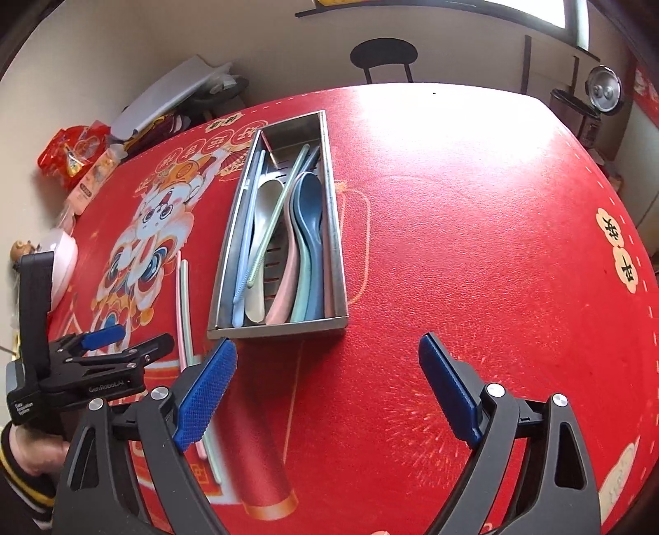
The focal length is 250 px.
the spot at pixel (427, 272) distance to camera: 187 mm
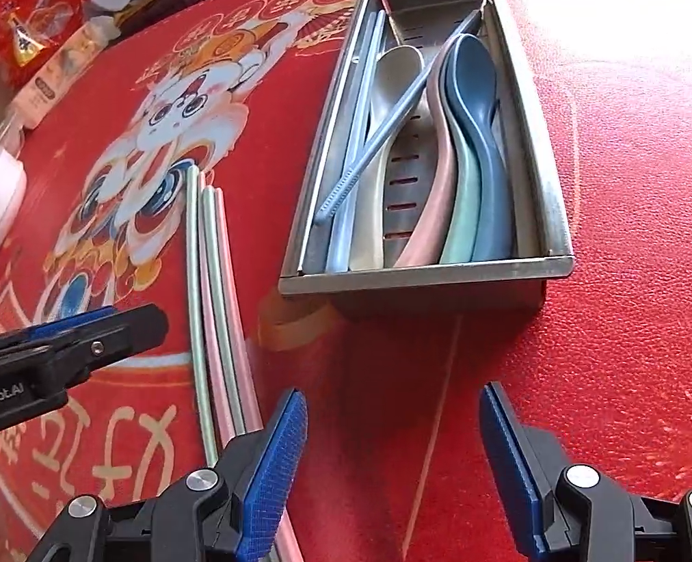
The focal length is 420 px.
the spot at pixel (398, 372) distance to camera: 158 mm
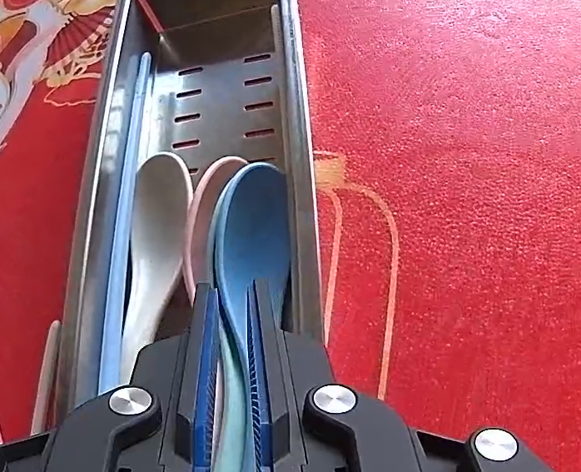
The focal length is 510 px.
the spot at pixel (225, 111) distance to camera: 249 mm
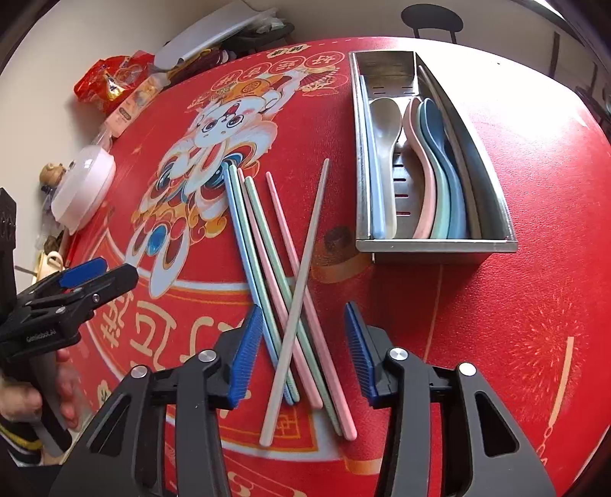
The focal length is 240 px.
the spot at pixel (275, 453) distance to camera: 121 mm
